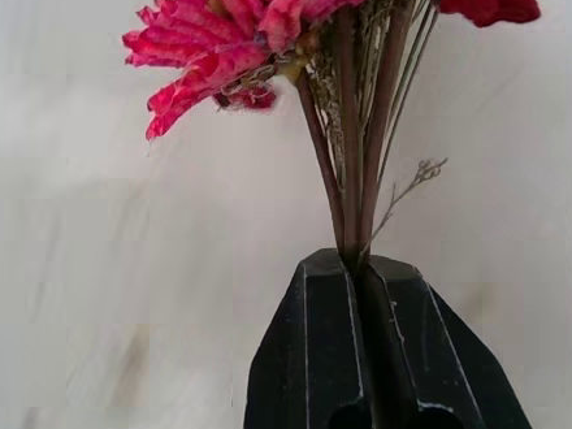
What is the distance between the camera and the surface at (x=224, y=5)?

3.6 inches

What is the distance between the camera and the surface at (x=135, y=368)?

6.1 inches

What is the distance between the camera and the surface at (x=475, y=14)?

3.3 inches

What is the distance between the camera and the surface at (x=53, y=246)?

6.4 inches

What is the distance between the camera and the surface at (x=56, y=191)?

6.5 inches

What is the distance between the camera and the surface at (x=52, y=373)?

6.0 inches

